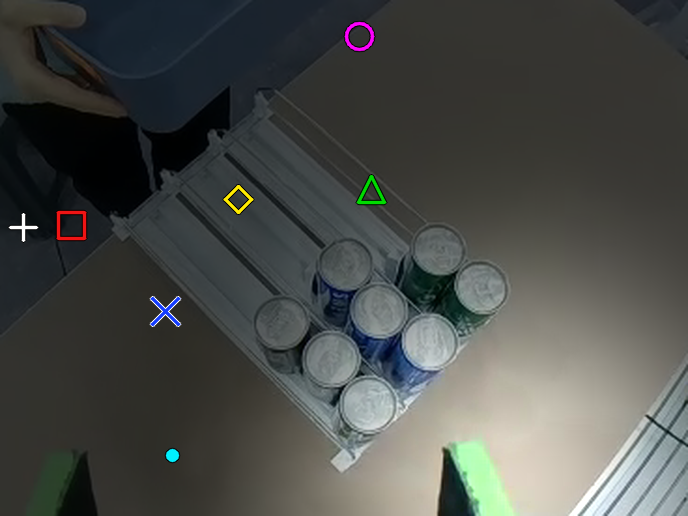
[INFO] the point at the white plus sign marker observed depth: 168.2 centimetres.
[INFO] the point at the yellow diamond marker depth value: 77.3 centimetres.
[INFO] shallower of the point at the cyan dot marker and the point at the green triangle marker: The point at the cyan dot marker.
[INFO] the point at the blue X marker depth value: 72.8 centimetres.
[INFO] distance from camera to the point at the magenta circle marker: 86.3 centimetres.
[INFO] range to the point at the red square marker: 169.0 centimetres.
